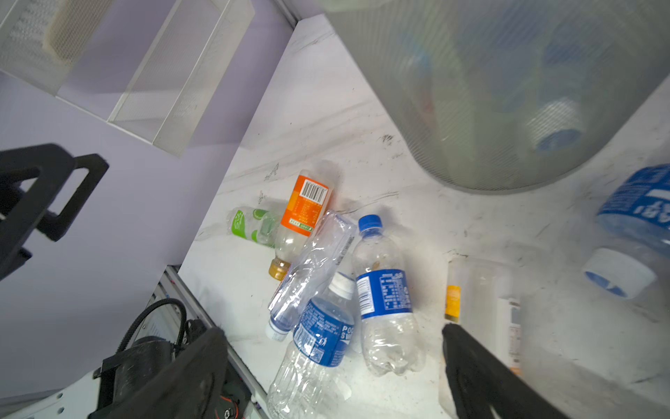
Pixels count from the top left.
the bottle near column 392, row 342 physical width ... 5 cm
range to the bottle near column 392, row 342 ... 22 cm
